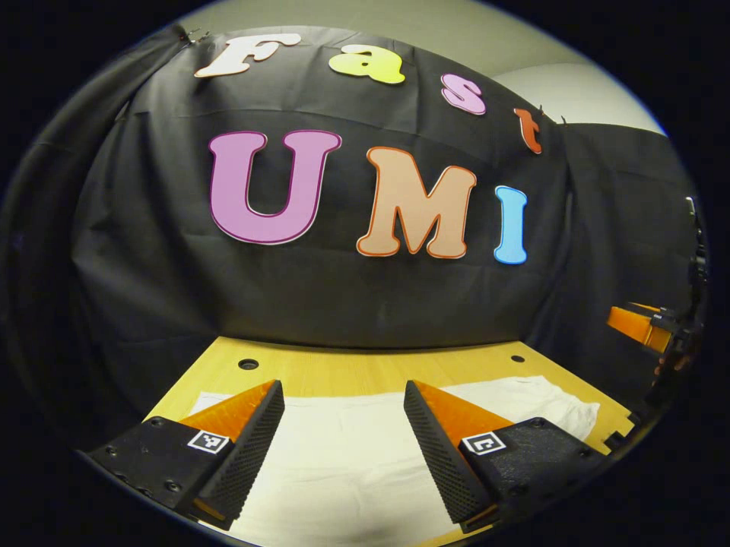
Please tell me the depth of the black cloth wall at pixel [348, 289] as seen from the camera. Report lengths in cm. Reply in plain English.
Measured from the camera, the black cloth wall at pixel [348, 289] is 60.6 cm away.
Give the pixel coordinates of a wooden table.
[356, 368]
